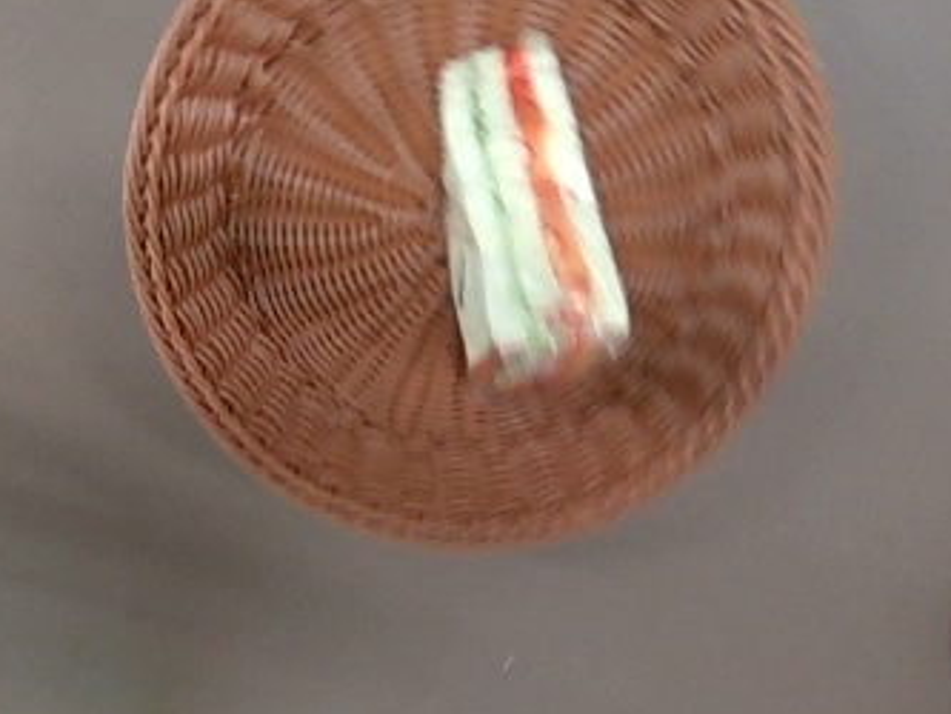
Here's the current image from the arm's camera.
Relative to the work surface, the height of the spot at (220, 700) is 0.0 centimetres.
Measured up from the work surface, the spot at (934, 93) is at 0.0 centimetres.
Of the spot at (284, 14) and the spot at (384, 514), the spot at (284, 14) is lower.
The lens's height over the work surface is 52.8 centimetres.
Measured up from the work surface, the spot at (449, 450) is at 2.0 centimetres.
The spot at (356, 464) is 3.8 centimetres above the work surface.
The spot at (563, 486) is 4.1 centimetres above the work surface.
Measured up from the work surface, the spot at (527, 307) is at 12.8 centimetres.
